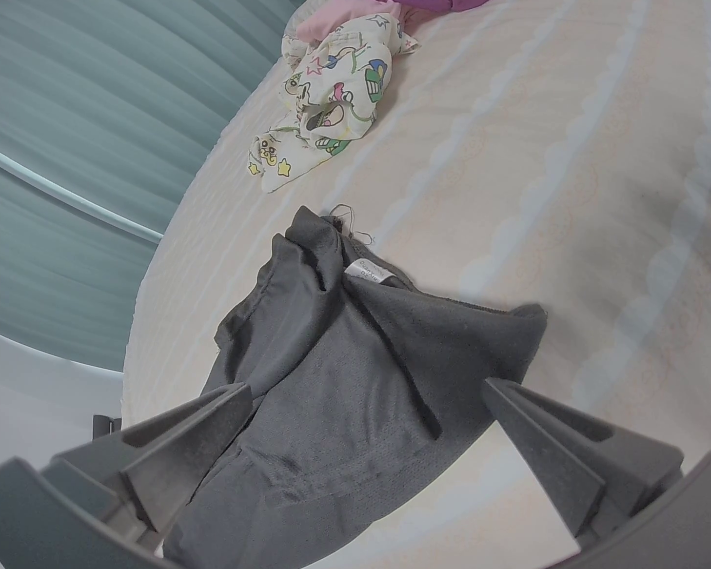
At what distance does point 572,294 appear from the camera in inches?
3.68

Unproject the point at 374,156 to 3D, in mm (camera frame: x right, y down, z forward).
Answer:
(18, -116, 213)

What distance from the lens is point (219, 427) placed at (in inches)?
2.81

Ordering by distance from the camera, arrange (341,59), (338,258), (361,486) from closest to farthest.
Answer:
(361,486) → (338,258) → (341,59)

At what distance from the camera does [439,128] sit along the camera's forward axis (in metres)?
0.174

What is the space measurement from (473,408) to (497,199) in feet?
0.375

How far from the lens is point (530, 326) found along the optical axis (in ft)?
0.305

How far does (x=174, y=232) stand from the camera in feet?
2.815

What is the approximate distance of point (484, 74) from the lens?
0.157 m

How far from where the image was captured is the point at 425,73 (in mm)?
205

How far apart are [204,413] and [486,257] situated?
5.67 inches

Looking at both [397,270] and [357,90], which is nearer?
[397,270]

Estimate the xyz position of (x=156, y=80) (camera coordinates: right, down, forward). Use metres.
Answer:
(-1.066, -1.043, 0.859)

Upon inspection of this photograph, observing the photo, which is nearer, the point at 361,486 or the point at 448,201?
the point at 361,486

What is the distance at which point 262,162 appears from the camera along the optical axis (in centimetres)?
31.1

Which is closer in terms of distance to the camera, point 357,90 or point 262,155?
point 357,90

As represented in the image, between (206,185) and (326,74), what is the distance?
69.1cm

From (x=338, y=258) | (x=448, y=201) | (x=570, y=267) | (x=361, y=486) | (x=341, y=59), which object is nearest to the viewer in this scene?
(x=570, y=267)

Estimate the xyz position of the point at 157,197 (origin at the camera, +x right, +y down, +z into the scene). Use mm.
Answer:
(-1221, -505, 1257)

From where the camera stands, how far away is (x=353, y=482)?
0.123 m

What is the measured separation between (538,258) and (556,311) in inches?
1.10

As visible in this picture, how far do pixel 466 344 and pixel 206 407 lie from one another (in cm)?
10.6

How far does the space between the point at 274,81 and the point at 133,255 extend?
1518 millimetres
